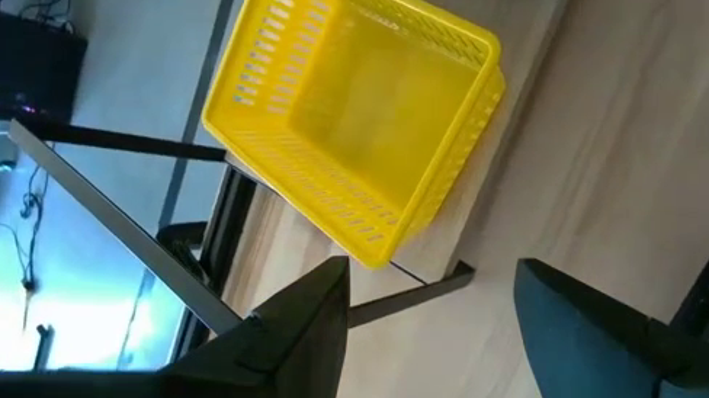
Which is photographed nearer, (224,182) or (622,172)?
(622,172)

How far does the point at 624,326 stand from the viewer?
68 mm

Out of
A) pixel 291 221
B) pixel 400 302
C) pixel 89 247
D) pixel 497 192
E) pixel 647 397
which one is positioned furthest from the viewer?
pixel 89 247

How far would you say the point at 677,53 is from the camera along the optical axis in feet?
0.74

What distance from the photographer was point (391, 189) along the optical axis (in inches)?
10.87

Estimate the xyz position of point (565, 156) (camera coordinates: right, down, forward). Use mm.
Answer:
(121, -25, 259)

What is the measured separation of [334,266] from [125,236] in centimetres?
12.2

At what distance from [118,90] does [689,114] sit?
2.42 m

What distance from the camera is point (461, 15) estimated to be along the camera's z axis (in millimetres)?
252

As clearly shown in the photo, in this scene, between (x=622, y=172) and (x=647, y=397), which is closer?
(x=647, y=397)

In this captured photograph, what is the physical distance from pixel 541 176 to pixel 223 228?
26.9 cm

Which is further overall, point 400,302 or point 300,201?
point 300,201

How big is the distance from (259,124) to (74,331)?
2641 millimetres

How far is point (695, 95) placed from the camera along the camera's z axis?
22.0 centimetres

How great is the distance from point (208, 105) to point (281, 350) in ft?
0.82

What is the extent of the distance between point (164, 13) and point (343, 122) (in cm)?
202.6

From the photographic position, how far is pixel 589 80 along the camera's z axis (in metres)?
0.25

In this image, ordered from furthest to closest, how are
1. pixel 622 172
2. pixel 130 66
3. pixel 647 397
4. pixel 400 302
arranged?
pixel 130 66 > pixel 622 172 > pixel 400 302 > pixel 647 397

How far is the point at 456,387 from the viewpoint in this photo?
0.30 metres

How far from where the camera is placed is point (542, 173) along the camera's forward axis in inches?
10.50

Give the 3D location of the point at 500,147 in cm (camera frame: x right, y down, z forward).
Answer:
(7.7, -2.7, 24.2)

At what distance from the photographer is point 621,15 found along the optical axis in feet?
0.79

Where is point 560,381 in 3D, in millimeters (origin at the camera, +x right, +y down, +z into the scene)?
(37, 33, 81)
